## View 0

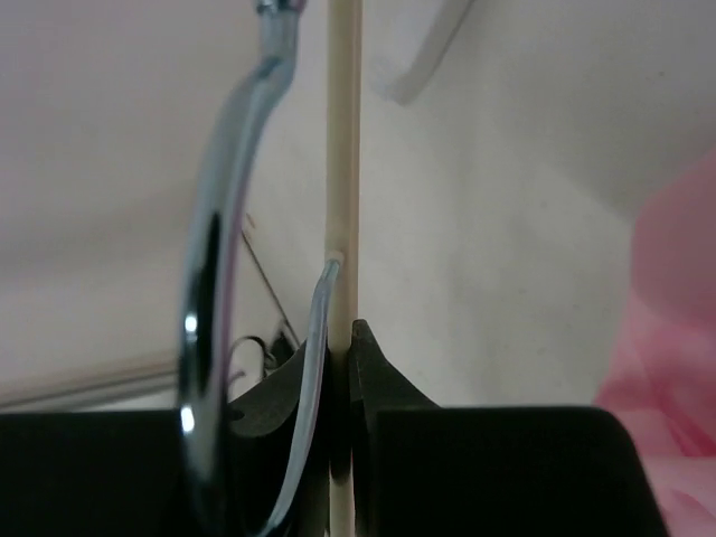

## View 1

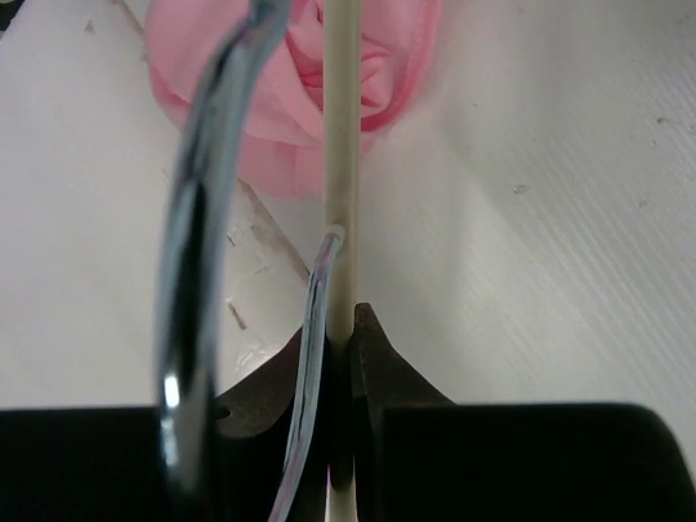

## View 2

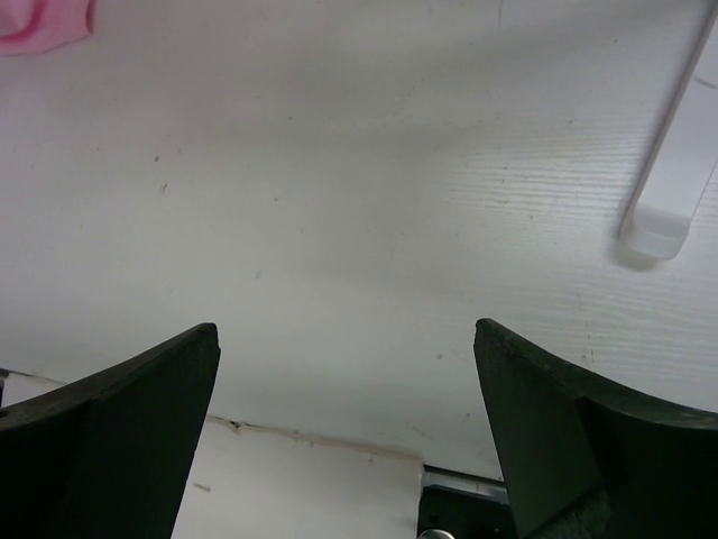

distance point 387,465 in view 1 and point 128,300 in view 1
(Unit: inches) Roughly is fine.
About 13 in
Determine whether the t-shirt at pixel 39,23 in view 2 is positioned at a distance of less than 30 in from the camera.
Yes
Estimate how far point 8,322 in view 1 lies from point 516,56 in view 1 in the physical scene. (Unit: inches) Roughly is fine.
About 16 in
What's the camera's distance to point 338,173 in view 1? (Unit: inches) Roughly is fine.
About 5 in
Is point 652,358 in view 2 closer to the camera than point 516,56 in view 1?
No
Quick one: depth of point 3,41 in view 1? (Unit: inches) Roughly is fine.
About 13 in
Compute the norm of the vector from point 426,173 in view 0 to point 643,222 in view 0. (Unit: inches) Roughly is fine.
About 5 in
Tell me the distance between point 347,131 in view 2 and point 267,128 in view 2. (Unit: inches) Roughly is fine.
About 3 in
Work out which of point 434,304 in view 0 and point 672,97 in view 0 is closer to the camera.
Point 672,97 in view 0
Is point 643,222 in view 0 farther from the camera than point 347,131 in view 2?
No
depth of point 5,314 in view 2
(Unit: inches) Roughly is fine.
About 17 in
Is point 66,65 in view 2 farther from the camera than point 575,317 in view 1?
Yes
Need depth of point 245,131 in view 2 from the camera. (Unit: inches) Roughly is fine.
About 14 in
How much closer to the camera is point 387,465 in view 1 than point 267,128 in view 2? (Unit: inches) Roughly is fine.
12 in
